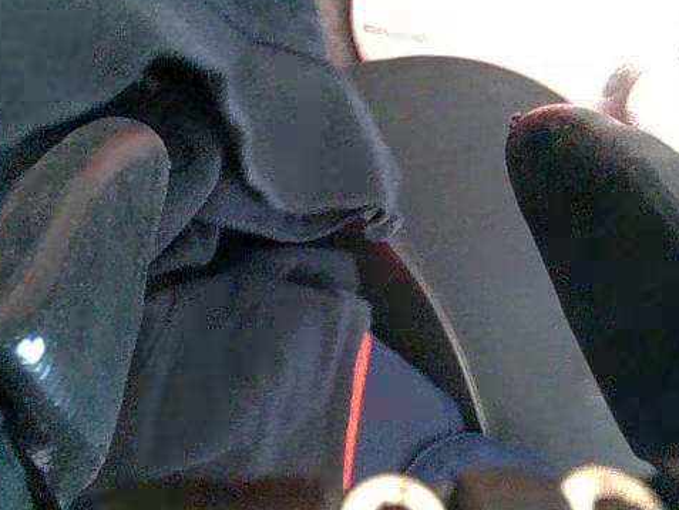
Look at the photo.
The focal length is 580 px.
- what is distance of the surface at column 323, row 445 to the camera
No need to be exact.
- 7 in.
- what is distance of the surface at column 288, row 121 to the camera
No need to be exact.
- 6 in.
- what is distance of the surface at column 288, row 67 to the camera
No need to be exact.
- 6 in.
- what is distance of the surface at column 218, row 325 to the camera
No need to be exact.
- 7 in.
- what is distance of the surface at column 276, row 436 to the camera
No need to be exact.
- 6 in.
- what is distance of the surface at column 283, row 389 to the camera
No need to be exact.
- 6 in.
